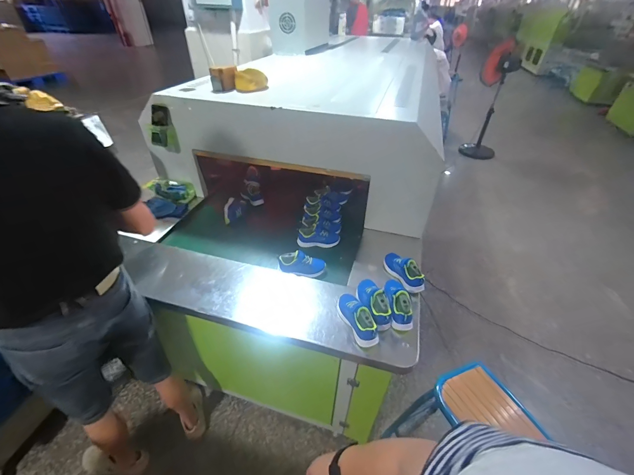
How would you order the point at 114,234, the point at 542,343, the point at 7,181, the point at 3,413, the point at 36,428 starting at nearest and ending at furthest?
the point at 7,181 < the point at 114,234 < the point at 3,413 < the point at 36,428 < the point at 542,343

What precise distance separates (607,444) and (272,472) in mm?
1416

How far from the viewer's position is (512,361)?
1512 mm

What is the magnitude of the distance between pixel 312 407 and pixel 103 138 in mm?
1298

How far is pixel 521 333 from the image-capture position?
1636 mm

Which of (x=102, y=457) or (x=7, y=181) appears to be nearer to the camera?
(x=7, y=181)

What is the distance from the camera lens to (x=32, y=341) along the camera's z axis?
642 mm

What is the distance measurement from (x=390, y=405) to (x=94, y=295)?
4.083 feet

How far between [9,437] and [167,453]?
550 millimetres

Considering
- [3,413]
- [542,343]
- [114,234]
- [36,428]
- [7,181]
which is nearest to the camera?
[7,181]

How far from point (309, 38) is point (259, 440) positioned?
92.30 inches

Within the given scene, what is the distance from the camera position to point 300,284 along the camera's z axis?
3.313 feet

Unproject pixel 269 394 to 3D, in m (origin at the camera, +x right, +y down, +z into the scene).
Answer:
(-0.196, 0.654, 1.228)

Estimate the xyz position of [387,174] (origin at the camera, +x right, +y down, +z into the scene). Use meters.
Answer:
(0.266, -0.237, 1.115)

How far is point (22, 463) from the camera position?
115.3 centimetres

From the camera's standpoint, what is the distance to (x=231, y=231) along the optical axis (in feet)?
4.206

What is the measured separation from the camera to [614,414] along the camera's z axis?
4.502 feet

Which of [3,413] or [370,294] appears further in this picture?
[3,413]

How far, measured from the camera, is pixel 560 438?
4.208 feet

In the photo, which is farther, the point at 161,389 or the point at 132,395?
the point at 132,395

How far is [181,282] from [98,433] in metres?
0.562

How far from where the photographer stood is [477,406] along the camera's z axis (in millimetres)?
824

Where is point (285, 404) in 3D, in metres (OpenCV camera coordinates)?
(-0.133, 0.710, 1.252)
